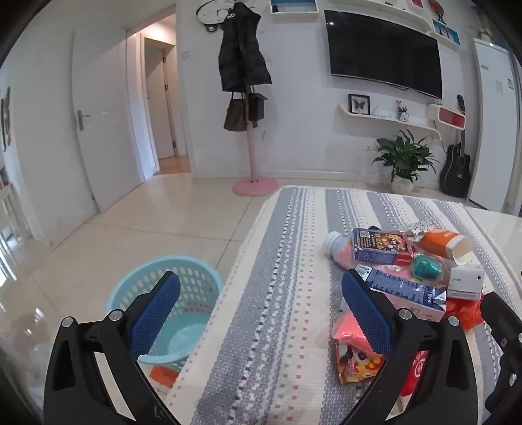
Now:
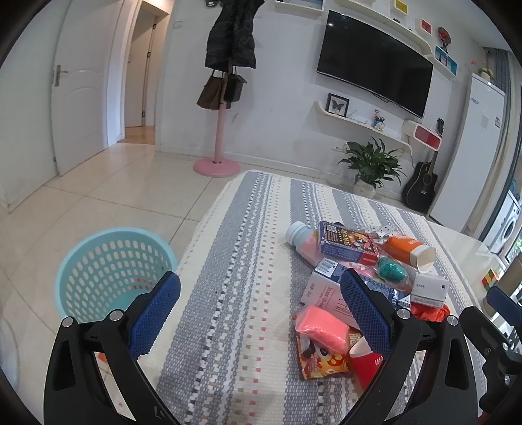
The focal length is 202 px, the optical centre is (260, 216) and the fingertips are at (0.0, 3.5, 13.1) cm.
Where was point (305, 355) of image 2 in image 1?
[342, 361]
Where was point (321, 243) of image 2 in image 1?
[354, 250]
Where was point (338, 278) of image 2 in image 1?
[372, 282]
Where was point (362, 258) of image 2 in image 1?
[397, 260]
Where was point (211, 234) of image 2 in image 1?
[253, 254]
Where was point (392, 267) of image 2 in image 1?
[426, 265]
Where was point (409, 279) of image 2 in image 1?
[444, 274]
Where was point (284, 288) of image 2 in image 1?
[324, 298]
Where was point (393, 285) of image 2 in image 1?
[429, 282]
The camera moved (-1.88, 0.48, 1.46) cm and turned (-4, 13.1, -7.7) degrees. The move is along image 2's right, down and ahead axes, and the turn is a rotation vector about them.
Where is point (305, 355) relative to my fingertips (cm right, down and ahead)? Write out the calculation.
Match in image 1: (342, 361)
Lens distortion: too large to triangulate
Depth by eye: about 16.9 cm
Right of the camera: about 4.6 cm
Down from the camera: about 14.4 cm
From the fingertips = (right, down, depth) - fingertips = (4.6, 14.4, 16.9) - (0.0, 3.5, 13.1) = (4.6, 10.9, 3.8) cm
Between the fingers? no
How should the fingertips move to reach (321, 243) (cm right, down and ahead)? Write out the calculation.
Match in image 1: (354, 250)
Lens distortion: too large to triangulate
Depth by eye: about 26.0 cm
Right of the camera: about 8.1 cm
Down from the camera: about 3.6 cm
From the fingertips = (right, down, depth) - fingertips = (8.1, 3.6, 26.0) - (0.0, 3.5, 13.1) = (8.1, 0.1, 12.9) cm
Between the fingers? no
